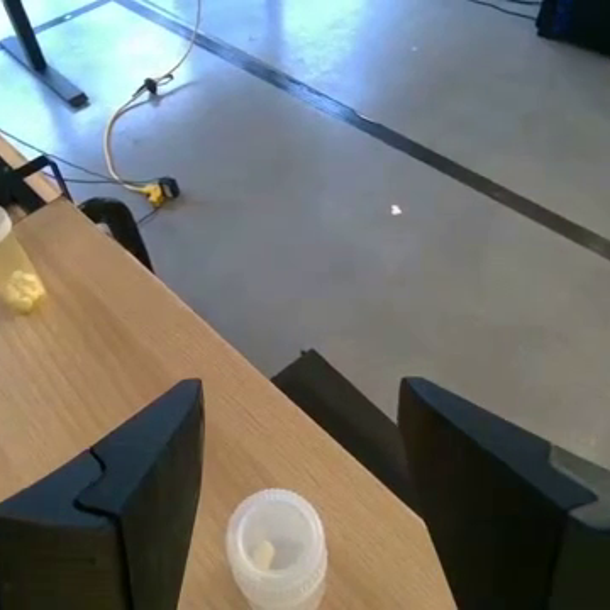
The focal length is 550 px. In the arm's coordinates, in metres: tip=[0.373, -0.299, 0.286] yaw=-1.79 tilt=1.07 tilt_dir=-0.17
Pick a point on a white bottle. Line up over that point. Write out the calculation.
White bottle: pixel (273, 546)
Spot straight below the gripper: (315, 538)
Error right in the picture ≈ -0.013 m
Error up in the picture ≈ -0.002 m
Picture right, in the arm's axes = (cos(yaw), sin(yaw)) = (cos(-1.79), sin(-1.79)) = (-0.217, -0.976)
Picture up, in the arm's axes = (-sin(yaw), cos(yaw)) = (0.976, -0.217)
Move = error right * picture right + error up * picture up = -0.013 * (-0.217, -0.976) + (-0.002) * (0.976, -0.217) = (0.001, 0.013) m
Goal = tip + move = (0.373, -0.299) + (0.001, 0.013) = (0.374, -0.286) m
Distance to move = sqrt(0.001^2 + 0.013^2) = 0.013 m
Already lined up (within 0.02 m)? 0.013 < 0.02, so yes
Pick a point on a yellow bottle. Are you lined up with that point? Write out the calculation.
Yellow bottle: pixel (11, 256)
Spot straight below the gripper: (315, 538)
Error right in the picture ≈ -0.150 m
Error up in the picture ≈ 0.150 m
Picture right, in the arm's axes = (cos(yaw), sin(yaw)) = (cos(-1.79), sin(-1.79)) = (-0.217, -0.976)
Picture up, in the arm's axes = (-sin(yaw), cos(yaw)) = (0.976, -0.217)
Move = error right * picture right + error up * picture up = -0.150 * (-0.217, -0.976) + 0.150 * (0.976, -0.217) = (0.179, 0.114) m
Goal = tip + move = (0.373, -0.299) + (0.179, 0.114) = (0.552, -0.185) m
Distance to move = sqrt(0.179^2 + 0.114^2) = 0.212 m
Lined up (within 0.02 m)? 0.212 >= 0.02, so no
